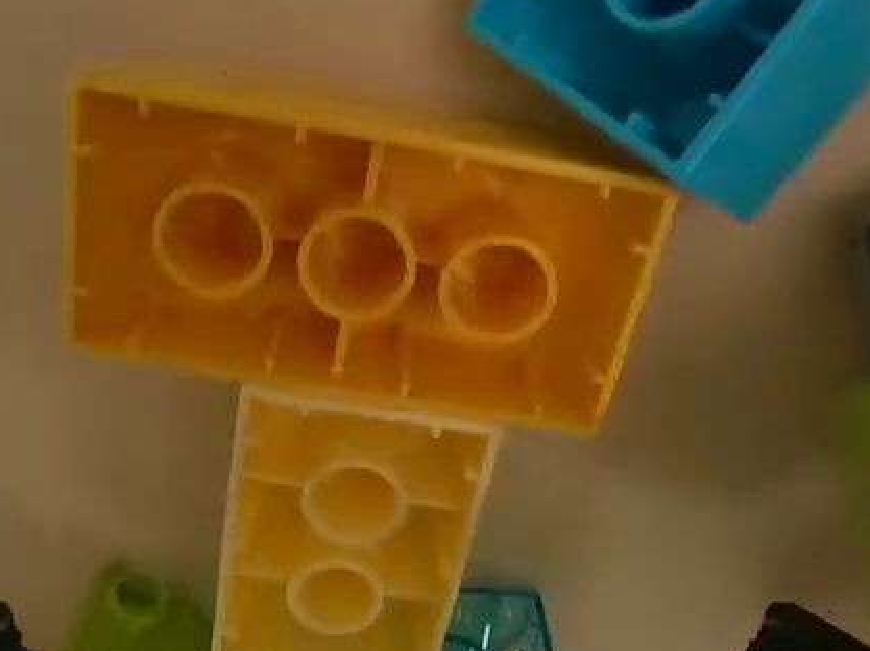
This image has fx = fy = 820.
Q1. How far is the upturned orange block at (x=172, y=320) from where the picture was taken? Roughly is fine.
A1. About 4 in.

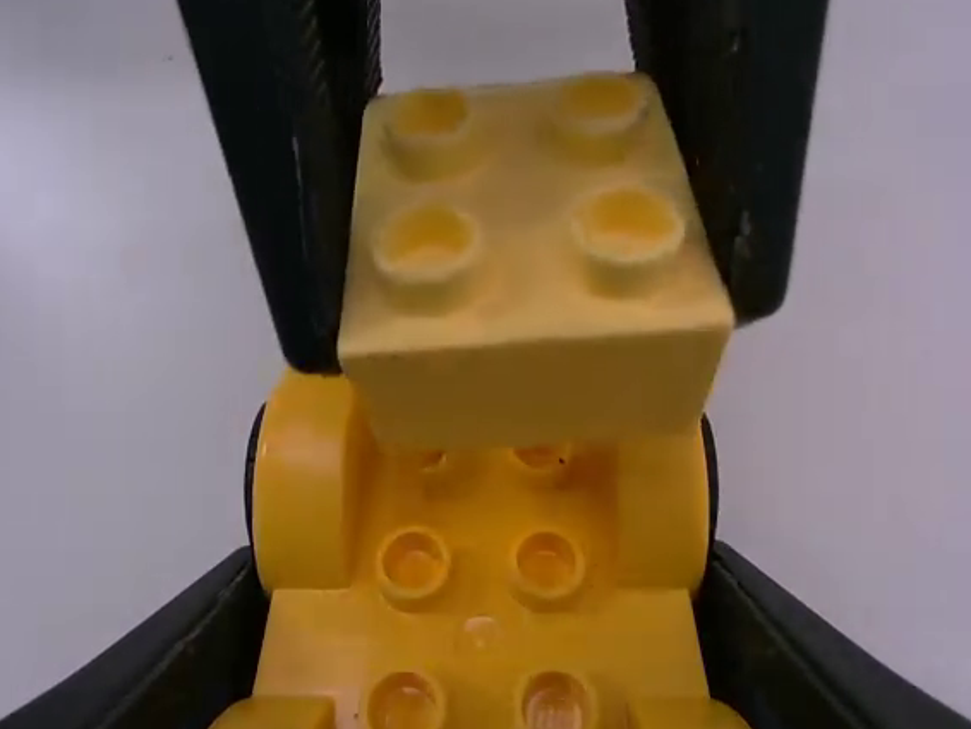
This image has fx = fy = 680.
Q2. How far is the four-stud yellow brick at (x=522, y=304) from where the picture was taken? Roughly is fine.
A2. About 2 in.

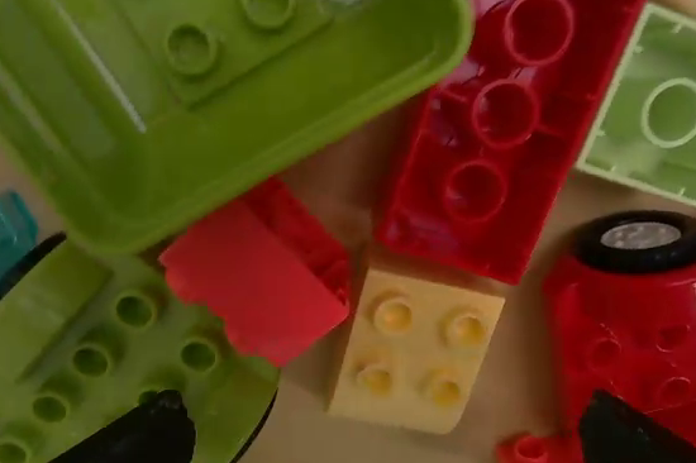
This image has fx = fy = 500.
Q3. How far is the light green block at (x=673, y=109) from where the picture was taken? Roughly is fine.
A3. About 4 in.

